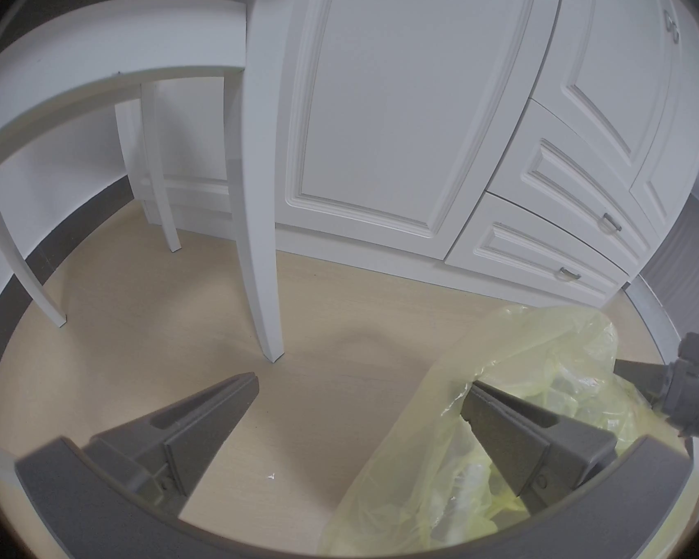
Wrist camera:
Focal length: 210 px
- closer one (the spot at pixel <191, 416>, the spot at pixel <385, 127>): the spot at pixel <191, 416>
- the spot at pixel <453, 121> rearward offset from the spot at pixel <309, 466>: 3 centimeters
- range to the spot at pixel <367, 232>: 43 centimeters
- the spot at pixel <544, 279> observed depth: 46 centimeters
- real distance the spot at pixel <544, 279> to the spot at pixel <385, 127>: 56 centimeters
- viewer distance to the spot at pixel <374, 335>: 39 centimeters
